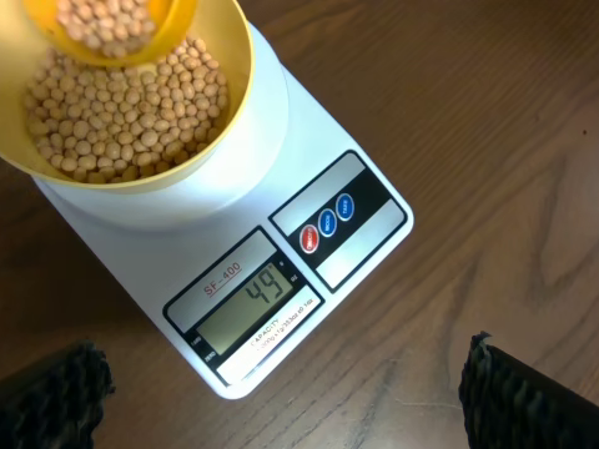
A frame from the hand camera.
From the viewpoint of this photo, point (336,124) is 25 cm away.
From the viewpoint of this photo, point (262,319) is 21 cm away.
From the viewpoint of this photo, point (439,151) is 28 cm away.
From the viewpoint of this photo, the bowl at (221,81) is 20 cm away.
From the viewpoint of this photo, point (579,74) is 33 cm away.
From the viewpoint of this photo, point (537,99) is 31 cm away.
